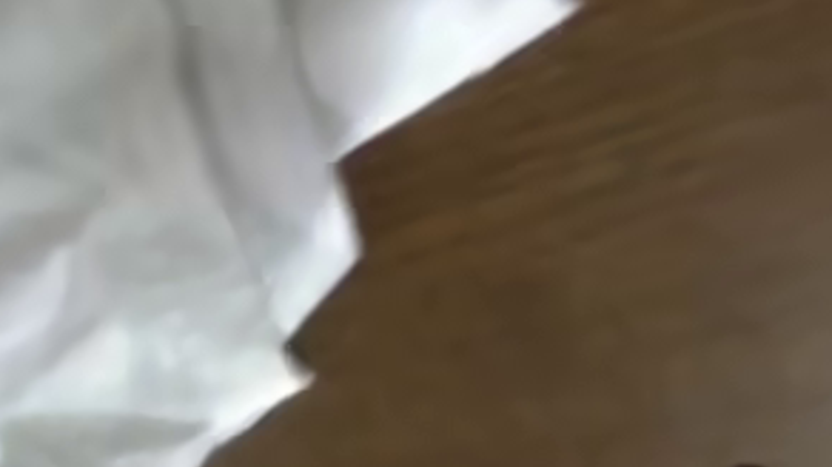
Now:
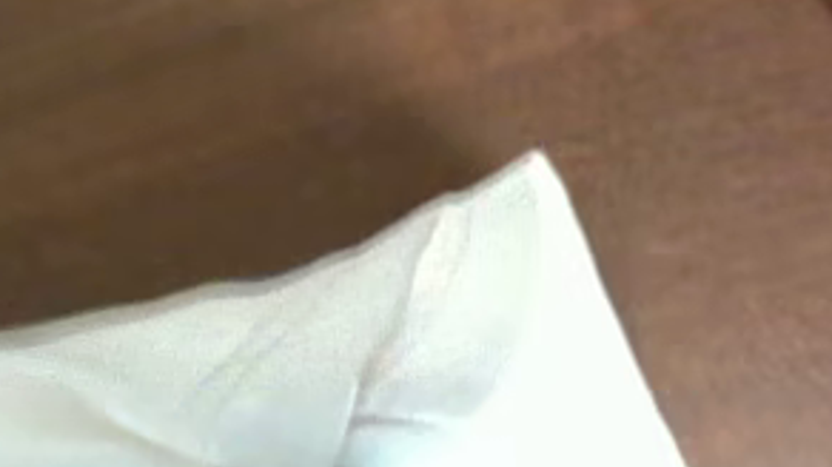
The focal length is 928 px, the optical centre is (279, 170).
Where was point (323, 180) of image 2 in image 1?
out of view
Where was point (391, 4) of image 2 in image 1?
out of view
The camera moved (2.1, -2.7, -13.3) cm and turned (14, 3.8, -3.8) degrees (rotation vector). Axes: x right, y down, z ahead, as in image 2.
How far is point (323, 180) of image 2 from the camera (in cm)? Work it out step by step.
In image 1: out of view, so can't triangulate
Depth ≈ 32.0 cm
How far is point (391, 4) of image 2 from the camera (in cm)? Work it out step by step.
In image 1: out of view, so can't triangulate
Depth ≈ 32.4 cm
